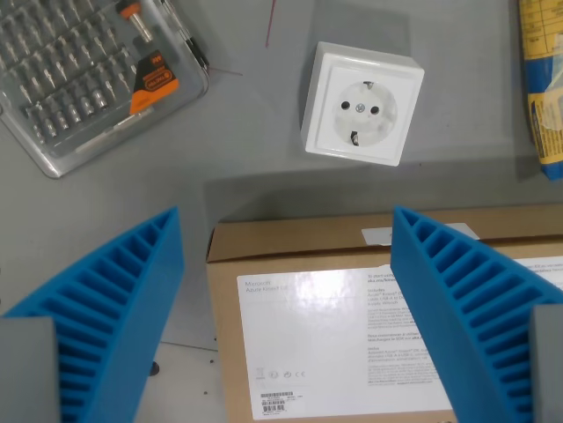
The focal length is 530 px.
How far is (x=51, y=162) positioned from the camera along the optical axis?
367 mm

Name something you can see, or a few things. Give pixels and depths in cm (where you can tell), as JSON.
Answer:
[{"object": "grey table", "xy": [255, 141], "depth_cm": 37.9}, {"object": "white socket", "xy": [362, 106], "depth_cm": 33.5}, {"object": "large white printed label", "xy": [325, 344], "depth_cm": 37.6}, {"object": "brown cardboard box", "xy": [290, 247], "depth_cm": 35.5}, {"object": "clear plastic bit case", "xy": [92, 75]}]

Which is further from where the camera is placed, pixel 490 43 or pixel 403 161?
pixel 403 161

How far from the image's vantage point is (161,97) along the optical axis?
0.341 metres

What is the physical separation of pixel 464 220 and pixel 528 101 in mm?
90

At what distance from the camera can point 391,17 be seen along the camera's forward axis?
13.57 inches

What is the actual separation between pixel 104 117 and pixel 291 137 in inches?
4.99

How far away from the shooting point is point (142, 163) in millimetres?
386

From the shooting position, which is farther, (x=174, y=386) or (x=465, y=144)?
(x=174, y=386)

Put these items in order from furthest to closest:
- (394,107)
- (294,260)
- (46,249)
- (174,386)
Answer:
1. (174,386)
2. (46,249)
3. (294,260)
4. (394,107)

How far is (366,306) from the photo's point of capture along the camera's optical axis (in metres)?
0.363

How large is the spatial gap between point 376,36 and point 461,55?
5.9cm

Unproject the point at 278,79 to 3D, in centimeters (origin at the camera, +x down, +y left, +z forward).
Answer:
(-9.3, 0.4, 36.1)

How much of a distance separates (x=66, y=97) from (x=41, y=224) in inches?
4.29

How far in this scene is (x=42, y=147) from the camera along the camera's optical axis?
0.362 m

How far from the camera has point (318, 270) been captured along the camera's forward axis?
0.352 metres

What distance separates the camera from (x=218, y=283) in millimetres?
356

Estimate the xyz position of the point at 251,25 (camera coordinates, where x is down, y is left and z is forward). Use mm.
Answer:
(-124, 22, 347)
